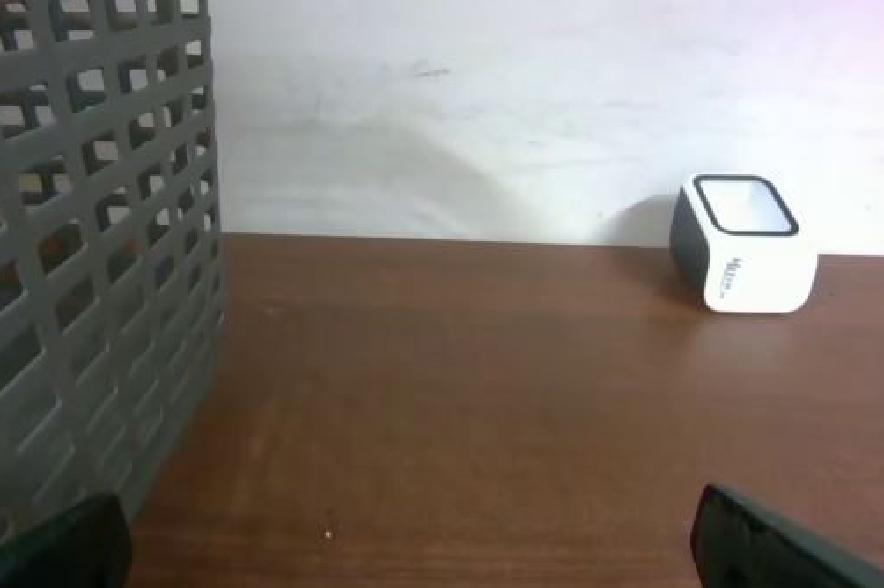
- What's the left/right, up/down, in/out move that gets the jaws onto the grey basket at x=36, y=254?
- 4.8 inches left, 0.4 inches up and 4.0 inches forward
